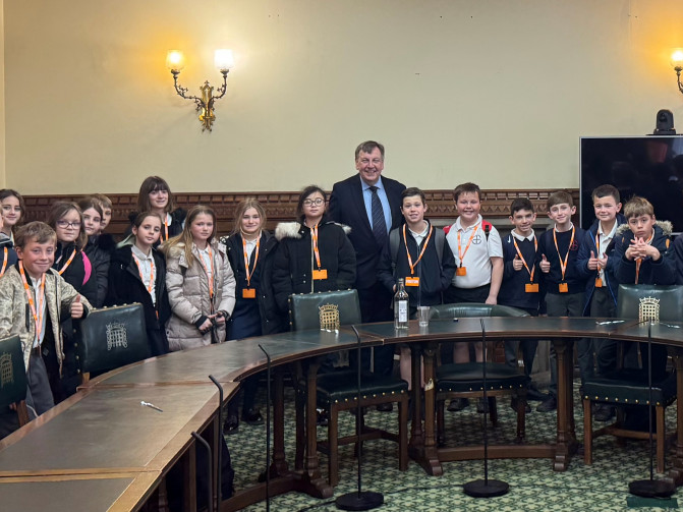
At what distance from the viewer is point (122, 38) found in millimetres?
8172

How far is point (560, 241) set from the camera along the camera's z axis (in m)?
6.59

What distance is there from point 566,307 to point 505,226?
5.70ft

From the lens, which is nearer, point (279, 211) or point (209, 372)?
point (209, 372)

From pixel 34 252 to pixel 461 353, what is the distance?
293cm

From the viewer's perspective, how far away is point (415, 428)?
547 cm

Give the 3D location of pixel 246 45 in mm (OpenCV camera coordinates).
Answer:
(-828, -1843, 8202)

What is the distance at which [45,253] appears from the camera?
4798 millimetres

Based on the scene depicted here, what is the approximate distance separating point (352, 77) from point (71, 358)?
3888 mm

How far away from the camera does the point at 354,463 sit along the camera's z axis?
17.7 feet

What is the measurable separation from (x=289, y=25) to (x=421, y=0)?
3.90ft

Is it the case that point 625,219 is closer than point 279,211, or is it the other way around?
point 625,219

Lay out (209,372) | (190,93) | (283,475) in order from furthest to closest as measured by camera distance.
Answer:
(190,93)
(283,475)
(209,372)

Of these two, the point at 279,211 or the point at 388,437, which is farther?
the point at 279,211

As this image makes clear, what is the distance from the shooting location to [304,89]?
27.1 feet

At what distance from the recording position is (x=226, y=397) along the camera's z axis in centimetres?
367

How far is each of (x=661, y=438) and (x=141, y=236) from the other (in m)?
3.30

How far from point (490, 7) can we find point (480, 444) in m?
4.29

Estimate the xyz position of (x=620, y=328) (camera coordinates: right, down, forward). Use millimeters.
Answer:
(1555, 403, 5210)

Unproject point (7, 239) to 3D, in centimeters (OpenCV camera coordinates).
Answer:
(-203, -10, 570)

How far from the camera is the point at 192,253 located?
6024mm

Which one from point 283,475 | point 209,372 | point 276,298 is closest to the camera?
point 209,372

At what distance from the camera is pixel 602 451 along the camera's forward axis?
555cm
